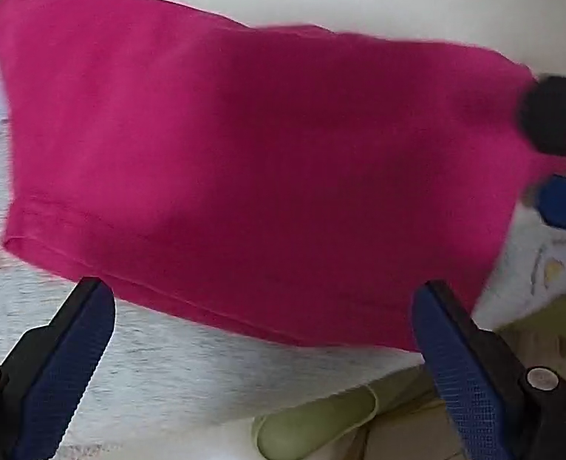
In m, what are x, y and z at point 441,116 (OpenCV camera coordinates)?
(0.050, -0.034, 0.133)

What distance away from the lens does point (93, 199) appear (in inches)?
6.13

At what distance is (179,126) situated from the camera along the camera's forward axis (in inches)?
5.78

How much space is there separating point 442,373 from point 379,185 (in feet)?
0.22

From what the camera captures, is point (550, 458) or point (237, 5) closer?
point (550, 458)

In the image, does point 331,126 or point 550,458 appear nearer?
point 550,458

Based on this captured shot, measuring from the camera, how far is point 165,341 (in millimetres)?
161

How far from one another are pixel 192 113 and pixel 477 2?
156 millimetres

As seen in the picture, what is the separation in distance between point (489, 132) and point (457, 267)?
0.149 ft

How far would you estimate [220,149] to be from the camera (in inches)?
5.80

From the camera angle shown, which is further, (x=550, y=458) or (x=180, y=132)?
(x=180, y=132)

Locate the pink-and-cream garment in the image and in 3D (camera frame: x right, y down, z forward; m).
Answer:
[253,166], at (-0.010, -0.021, 0.148)

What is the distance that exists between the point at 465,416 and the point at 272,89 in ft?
0.36

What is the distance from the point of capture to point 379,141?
0.14 m

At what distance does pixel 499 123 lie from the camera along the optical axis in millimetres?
131

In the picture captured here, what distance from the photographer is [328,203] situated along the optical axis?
0.15 metres

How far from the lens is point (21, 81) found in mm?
153

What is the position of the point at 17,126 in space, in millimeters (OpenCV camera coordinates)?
(-106, -38, 156)
